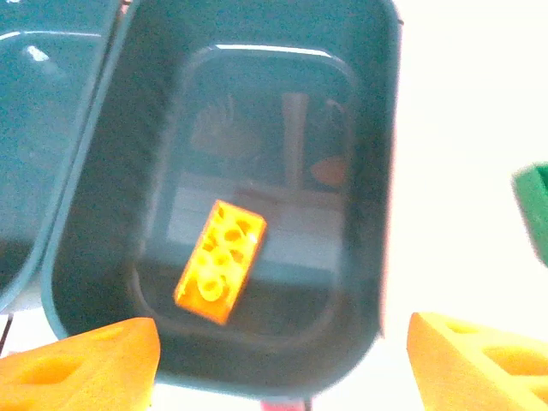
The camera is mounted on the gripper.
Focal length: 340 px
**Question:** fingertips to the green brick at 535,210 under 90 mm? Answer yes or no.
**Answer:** No.

